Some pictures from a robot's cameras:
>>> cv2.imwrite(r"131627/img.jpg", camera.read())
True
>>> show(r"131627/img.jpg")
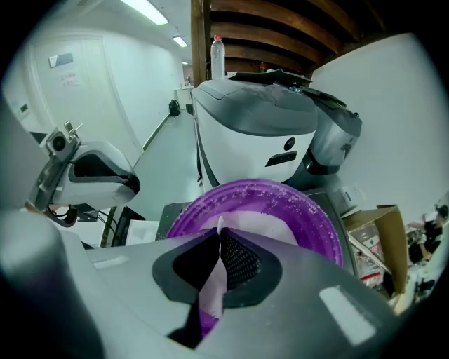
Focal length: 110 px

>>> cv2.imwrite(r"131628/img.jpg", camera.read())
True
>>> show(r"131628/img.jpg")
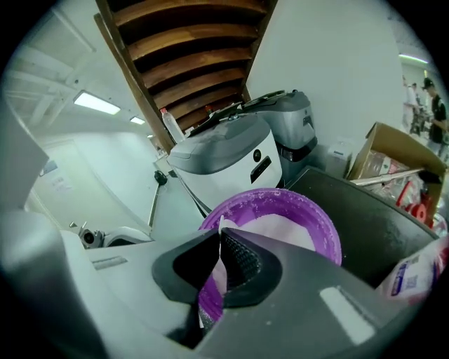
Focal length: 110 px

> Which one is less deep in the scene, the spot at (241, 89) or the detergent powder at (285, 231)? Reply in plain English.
the detergent powder at (285, 231)
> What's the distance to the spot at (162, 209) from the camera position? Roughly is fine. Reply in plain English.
It's 2191 millimetres away.
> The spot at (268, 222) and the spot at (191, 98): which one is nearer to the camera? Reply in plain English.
Going with the spot at (268, 222).
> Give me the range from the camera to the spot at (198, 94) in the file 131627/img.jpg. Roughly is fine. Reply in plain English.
Roughly 361 millimetres from the viewpoint.
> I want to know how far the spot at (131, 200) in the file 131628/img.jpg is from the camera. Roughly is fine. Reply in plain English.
Maybe 1670 millimetres.
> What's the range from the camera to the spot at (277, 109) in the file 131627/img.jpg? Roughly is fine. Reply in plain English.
Somewhere near 236 millimetres.
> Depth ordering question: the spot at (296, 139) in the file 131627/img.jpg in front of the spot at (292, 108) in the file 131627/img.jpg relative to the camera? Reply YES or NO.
NO
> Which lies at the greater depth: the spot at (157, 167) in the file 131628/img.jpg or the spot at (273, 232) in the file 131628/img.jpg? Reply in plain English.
Probably the spot at (157, 167) in the file 131628/img.jpg.
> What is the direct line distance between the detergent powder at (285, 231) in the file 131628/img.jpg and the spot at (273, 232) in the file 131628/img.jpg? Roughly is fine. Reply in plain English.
That's roughly 20 millimetres.
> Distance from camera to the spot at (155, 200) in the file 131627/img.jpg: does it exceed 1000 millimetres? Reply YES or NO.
YES
